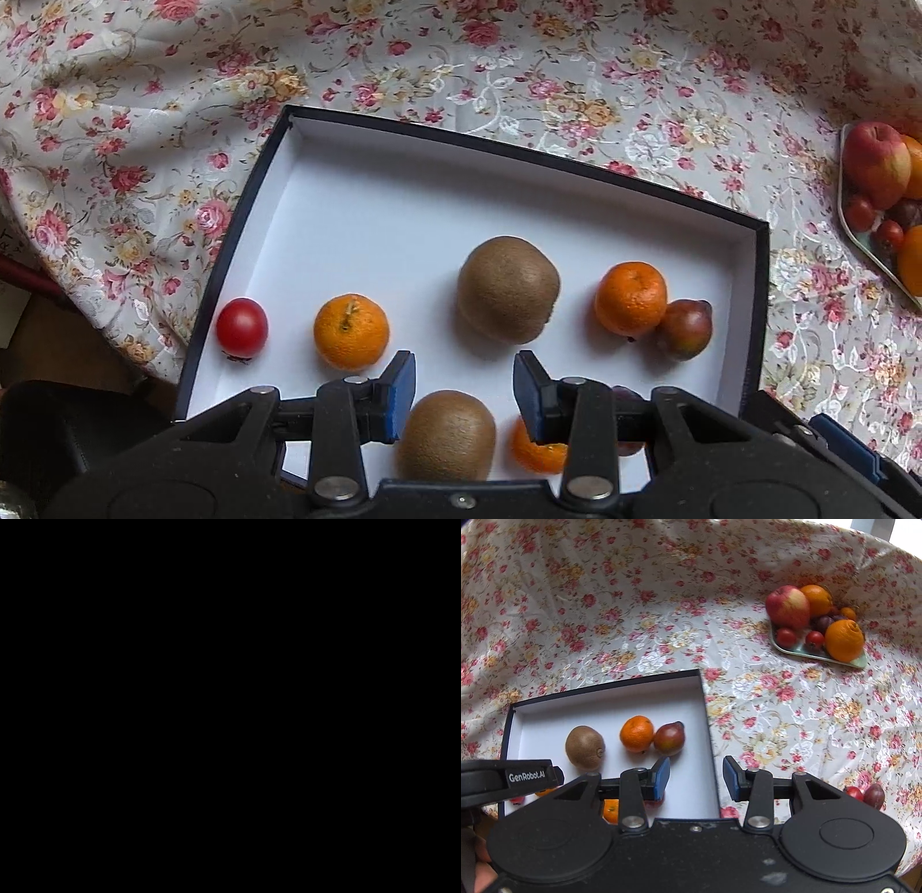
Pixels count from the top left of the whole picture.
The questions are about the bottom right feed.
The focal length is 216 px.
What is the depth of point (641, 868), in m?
0.04
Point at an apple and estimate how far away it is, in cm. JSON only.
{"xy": [787, 607], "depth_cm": 27.2}
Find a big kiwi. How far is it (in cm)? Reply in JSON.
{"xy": [585, 746], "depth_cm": 21.9}
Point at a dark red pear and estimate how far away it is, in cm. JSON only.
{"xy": [669, 738], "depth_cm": 23.0}
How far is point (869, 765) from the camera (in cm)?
21.7
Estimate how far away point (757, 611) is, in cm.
35.7
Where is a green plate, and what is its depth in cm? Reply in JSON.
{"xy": [798, 652], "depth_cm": 30.5}
